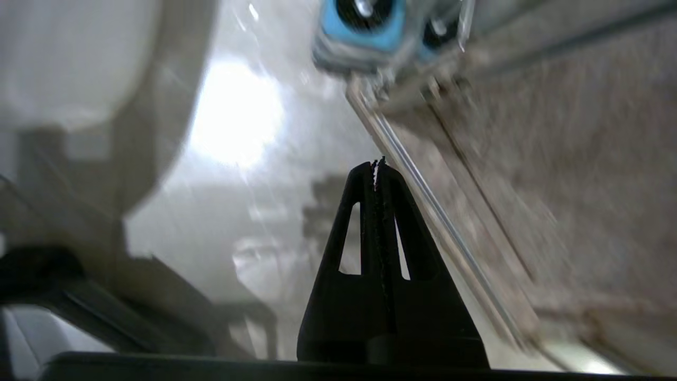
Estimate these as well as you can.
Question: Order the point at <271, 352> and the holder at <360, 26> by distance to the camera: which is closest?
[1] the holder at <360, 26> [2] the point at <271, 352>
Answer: 1

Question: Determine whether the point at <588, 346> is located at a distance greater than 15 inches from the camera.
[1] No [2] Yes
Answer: 2

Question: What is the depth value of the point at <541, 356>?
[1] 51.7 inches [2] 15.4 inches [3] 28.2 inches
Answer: 3

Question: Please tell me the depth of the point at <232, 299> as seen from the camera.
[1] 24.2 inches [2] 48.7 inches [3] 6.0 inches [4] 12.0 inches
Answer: 1

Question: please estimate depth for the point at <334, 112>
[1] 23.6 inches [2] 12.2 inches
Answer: 1

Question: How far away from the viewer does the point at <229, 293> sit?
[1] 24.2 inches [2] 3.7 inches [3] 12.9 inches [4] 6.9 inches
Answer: 1

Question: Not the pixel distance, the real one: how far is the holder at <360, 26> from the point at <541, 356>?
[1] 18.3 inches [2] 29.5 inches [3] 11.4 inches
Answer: 2

